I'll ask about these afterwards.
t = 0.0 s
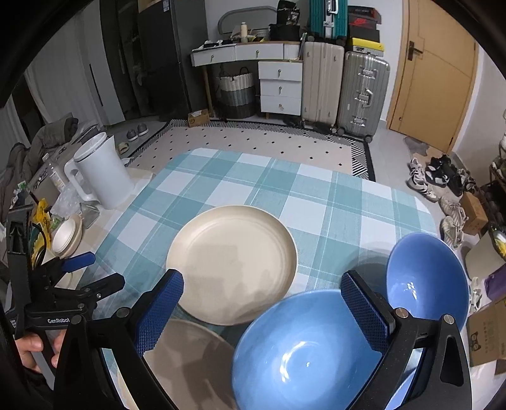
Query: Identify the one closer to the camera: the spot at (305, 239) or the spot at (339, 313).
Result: The spot at (339, 313) is the nearer one.
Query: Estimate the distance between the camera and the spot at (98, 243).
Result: 41.1 cm.
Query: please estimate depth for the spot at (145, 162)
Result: Roughly 139.1 cm.
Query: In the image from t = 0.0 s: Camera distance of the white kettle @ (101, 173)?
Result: 43.4 cm or so.
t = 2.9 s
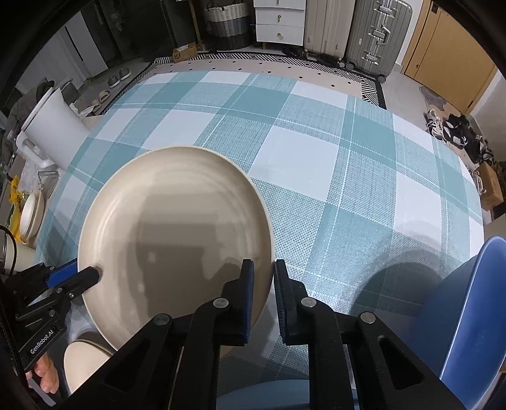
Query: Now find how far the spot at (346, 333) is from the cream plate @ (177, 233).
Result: It comes to 15.6 cm.
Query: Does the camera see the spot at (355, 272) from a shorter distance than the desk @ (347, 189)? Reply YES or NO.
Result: YES
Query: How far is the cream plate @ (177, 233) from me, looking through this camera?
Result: It's 16.6 cm away.
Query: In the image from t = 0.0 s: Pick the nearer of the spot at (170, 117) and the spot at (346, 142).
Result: Should be the spot at (346, 142).
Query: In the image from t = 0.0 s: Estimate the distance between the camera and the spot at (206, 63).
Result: It's roughly 135.9 cm from the lens.
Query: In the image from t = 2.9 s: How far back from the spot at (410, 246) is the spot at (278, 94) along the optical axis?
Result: About 7.7 cm further away.
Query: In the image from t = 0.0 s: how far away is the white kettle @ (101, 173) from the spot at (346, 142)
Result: approx 166.2 cm
